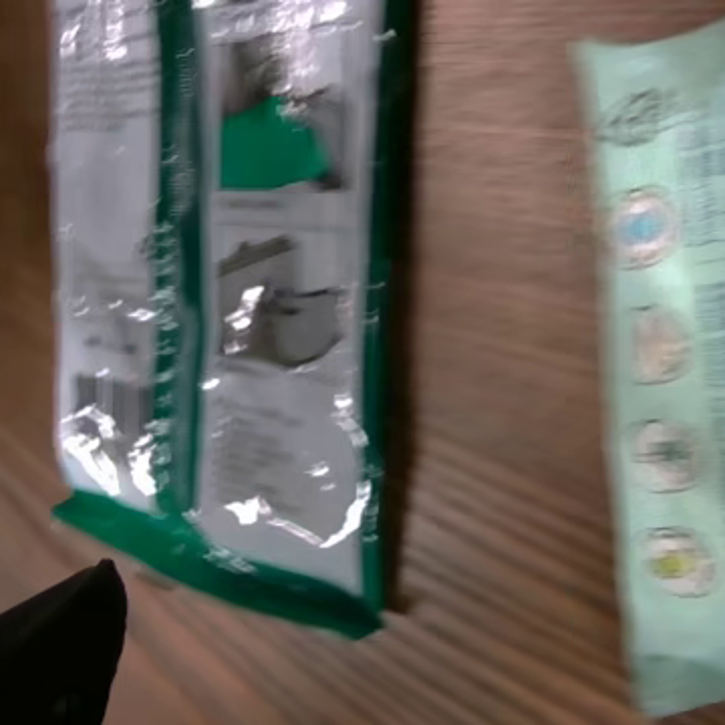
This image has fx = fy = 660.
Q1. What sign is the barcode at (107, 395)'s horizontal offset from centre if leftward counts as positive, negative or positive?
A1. Positive

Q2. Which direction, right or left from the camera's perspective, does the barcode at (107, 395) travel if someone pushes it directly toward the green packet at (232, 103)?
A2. Right

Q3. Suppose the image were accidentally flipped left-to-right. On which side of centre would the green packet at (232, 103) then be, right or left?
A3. Right

